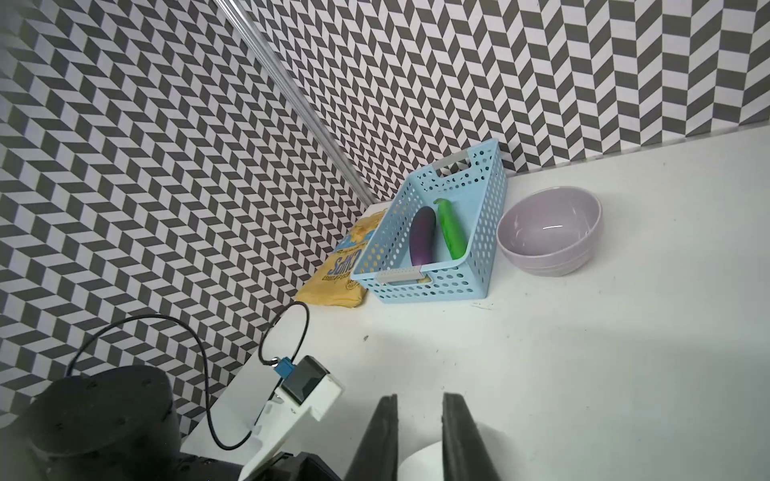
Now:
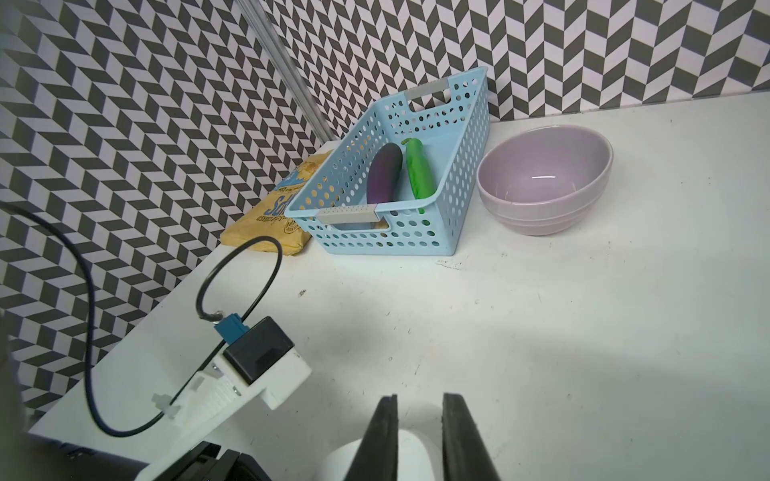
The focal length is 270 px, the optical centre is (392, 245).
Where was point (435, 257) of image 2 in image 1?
[471, 300]
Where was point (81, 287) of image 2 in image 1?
[200, 346]
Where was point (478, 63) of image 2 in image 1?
[490, 133]
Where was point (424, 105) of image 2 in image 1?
[449, 168]
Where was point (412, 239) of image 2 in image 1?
[450, 288]
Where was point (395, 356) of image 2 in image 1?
[445, 385]
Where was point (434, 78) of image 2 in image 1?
[455, 149]
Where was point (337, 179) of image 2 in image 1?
[385, 242]
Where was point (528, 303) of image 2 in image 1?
[548, 334]
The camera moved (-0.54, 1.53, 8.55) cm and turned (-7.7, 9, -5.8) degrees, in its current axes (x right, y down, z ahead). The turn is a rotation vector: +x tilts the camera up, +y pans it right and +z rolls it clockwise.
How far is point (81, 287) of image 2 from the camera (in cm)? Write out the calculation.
Match in image 1: (200, 346)
Lens distortion: small
Without the rotation = (200, 346) rotated by (7.7, -9, 5.8) degrees = (128, 294)
Shift in x = 128 - 81 = 47 px
Pixels from centre = 128 - 392 = -264 px
Depth = (focal length · move right - pixels from centre · move ahead) / shift = (270 · (-0.54) - (-264) · 8.55) / 47 = (-145.8 - (-2257.2)) / 47 = 2111.4 / 47 = 44.9 cm
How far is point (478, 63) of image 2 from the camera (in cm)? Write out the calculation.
Match in image 1: (490, 133)
Lens distortion: small, but non-square pixels can throw off triangulation
Estimated depth ≈ 42.6 cm
